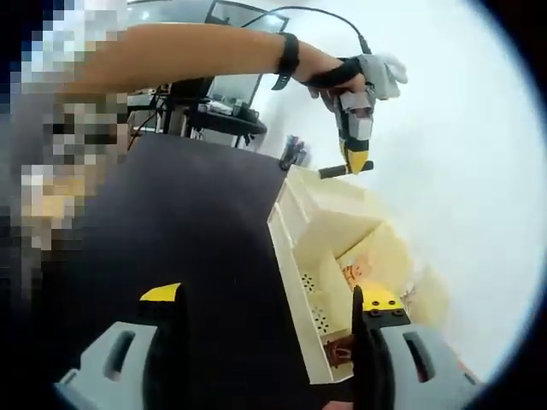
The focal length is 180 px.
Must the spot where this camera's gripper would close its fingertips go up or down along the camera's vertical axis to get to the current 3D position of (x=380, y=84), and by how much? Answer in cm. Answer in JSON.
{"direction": "up", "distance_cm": 20.6}

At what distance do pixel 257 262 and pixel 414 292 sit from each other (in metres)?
0.294

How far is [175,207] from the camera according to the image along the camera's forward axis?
1.112 feet

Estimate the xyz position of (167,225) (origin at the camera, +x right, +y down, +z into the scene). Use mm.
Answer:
(-191, 38, 293)

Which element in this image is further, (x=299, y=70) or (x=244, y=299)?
(x=244, y=299)

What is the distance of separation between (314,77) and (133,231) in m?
0.360

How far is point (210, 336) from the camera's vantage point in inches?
6.95

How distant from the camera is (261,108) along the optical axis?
166.9 cm

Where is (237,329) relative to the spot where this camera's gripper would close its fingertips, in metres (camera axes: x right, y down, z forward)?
(-0.058, 0.112, 0.072)

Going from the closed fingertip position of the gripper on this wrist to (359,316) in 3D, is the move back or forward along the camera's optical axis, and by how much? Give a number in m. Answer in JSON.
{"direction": "back", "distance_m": 0.055}

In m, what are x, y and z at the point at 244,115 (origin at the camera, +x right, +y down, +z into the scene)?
(-0.214, -0.717, 1.313)

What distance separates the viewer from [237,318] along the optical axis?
0.214 metres

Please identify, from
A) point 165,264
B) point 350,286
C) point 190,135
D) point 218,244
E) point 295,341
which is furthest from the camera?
point 190,135

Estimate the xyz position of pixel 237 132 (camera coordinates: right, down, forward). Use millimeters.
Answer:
(-269, -566, 1316)

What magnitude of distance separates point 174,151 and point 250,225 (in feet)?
1.256

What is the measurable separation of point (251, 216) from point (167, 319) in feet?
1.142

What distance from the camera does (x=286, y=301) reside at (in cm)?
26.5

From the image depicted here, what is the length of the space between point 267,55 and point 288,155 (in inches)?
22.39

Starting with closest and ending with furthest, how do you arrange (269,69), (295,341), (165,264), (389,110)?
(269,69) < (295,341) < (165,264) < (389,110)

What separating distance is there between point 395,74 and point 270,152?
1.074 metres

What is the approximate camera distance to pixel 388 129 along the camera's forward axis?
0.371 metres

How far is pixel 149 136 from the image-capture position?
555 millimetres

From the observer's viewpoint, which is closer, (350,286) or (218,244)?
(350,286)

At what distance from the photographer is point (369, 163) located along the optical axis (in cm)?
26.1

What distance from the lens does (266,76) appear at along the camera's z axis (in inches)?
70.17

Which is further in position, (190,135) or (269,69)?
(190,135)

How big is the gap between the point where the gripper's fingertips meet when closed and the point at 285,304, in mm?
168
